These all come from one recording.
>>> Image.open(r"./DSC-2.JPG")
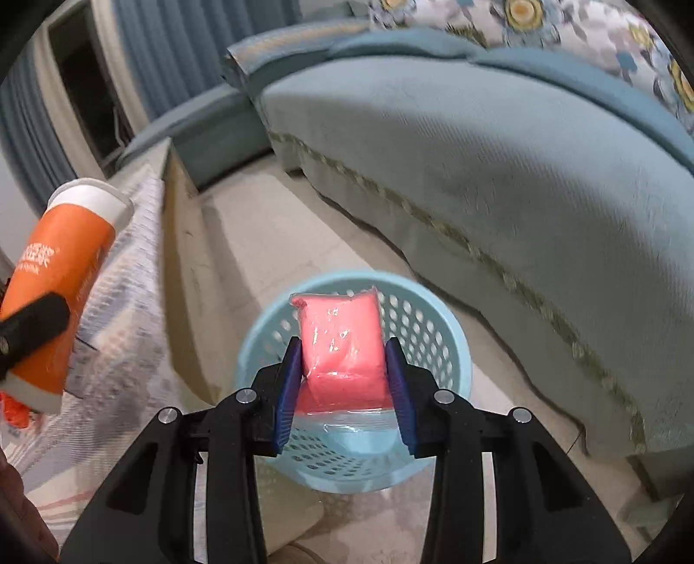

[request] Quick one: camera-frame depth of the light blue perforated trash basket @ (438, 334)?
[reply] 315 millimetres.
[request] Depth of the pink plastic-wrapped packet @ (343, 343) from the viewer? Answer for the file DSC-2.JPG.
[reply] 118 millimetres.
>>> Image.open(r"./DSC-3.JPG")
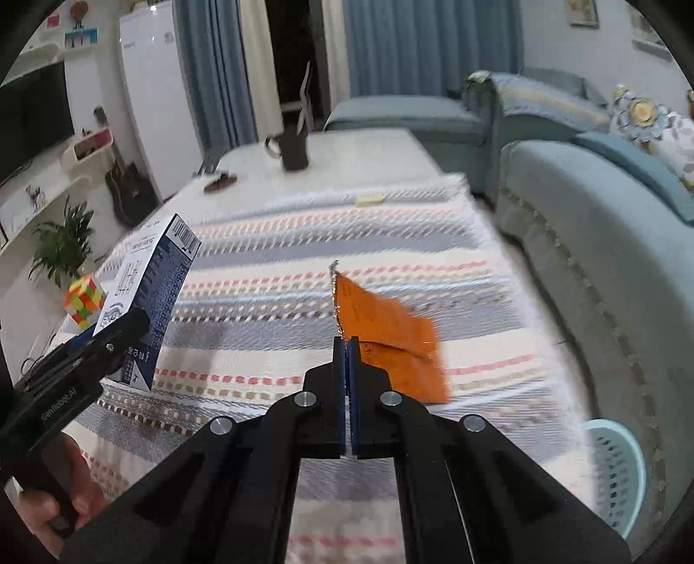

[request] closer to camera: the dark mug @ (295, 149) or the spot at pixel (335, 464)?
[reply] The spot at pixel (335, 464).
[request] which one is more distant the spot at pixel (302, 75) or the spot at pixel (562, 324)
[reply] The spot at pixel (302, 75).
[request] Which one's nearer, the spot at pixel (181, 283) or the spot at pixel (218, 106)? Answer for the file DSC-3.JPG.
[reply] The spot at pixel (181, 283).
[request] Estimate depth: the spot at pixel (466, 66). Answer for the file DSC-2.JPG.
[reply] 435 millimetres.
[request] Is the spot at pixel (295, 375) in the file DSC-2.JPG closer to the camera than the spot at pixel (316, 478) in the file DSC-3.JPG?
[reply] Yes.
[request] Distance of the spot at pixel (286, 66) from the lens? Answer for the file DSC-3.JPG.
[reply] 2217 millimetres.
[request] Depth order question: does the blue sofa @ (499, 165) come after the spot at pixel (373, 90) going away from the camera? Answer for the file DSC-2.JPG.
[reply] No.
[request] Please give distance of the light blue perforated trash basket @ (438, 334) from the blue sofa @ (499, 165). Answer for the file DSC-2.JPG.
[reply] 233 millimetres.
